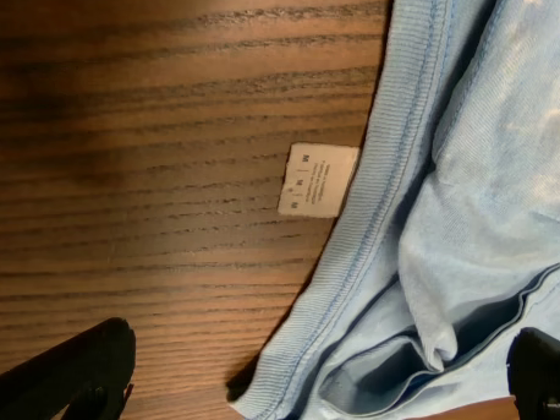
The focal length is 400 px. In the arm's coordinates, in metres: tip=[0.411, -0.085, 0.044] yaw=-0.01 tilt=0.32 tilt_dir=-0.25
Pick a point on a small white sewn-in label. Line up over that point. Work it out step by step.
Small white sewn-in label: at (320, 163)
Spot straight below the gripper: (274, 224)
Gap right in the picture ≈ 0.017 m
Gap up in the picture ≈ 0.022 m
Picture right, in the arm's axes = (cos(yaw), sin(yaw)) = (cos(-0.01), sin(-0.01)) = (1.000, -0.010)
Picture up, in the arm's axes = (-sin(yaw), cos(yaw)) = (0.010, 1.000)
Move = gap right × picture right + gap up × picture up = 0.017 × (1.000, -0.010) + 0.022 × (0.010, 1.000) = (0.017, 0.022) m
Target = tip + move = (0.411, -0.085) + (0.017, 0.022) = (0.428, -0.063) m
Length of the move = √(0.017² + 0.022²) = 0.028 m
Lined up to begin with (within 0.02 m)? 0.028 ≥ 0.02, so no
